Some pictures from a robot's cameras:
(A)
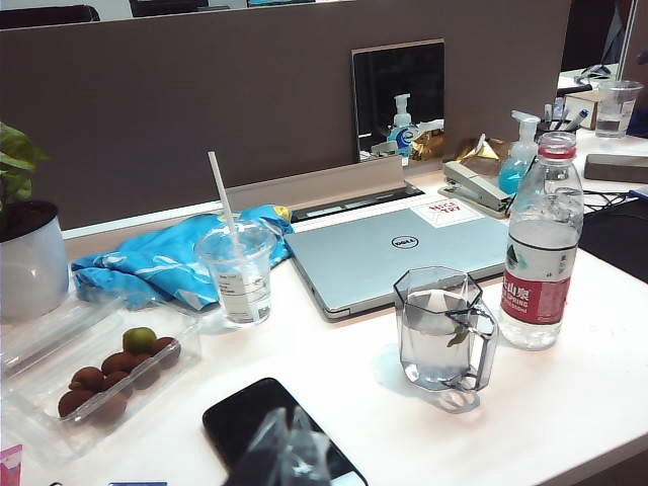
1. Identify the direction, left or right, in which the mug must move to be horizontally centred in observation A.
Left.
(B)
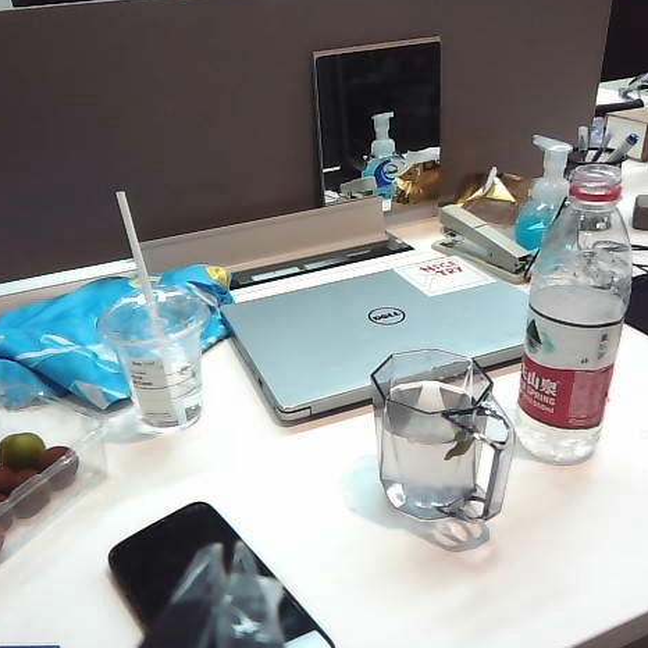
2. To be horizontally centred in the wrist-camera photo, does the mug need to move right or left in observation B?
Left.
